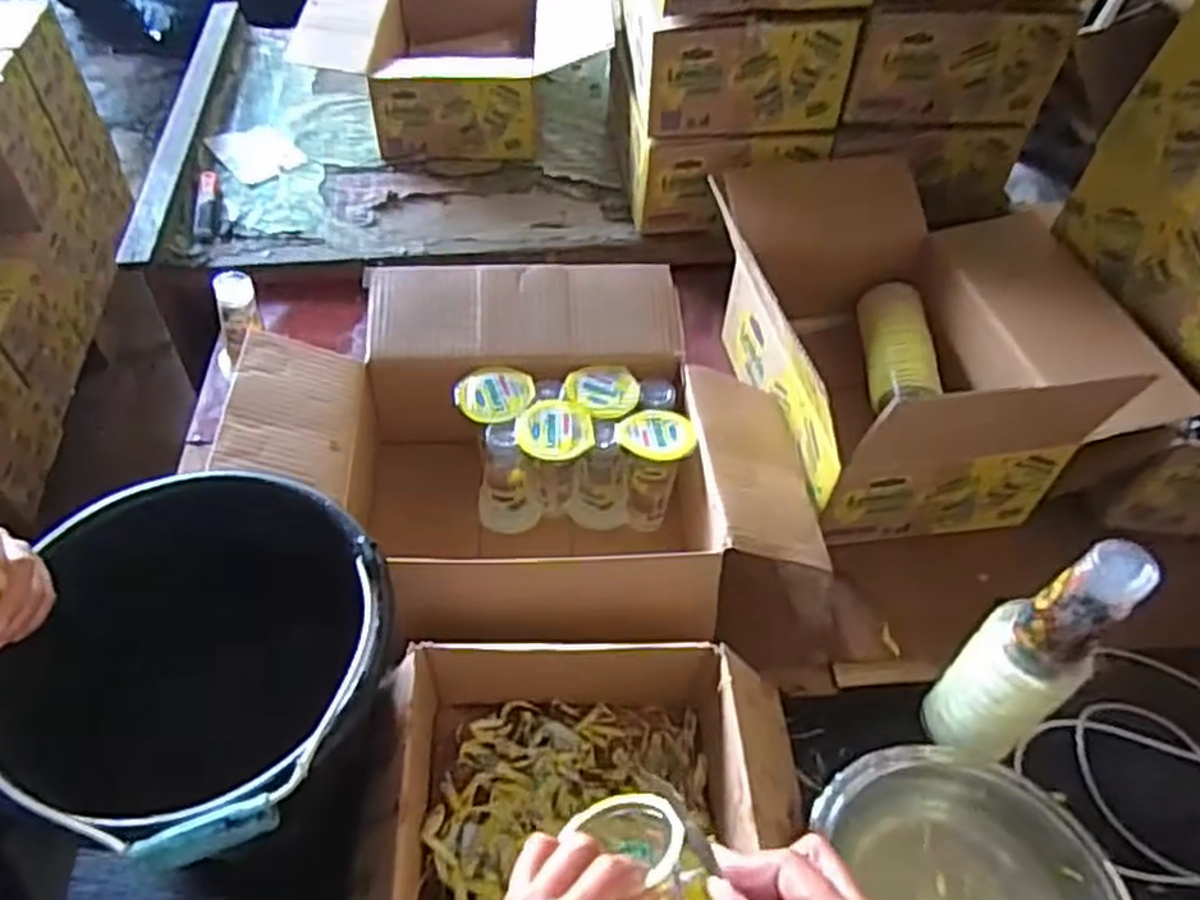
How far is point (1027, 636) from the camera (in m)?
0.623
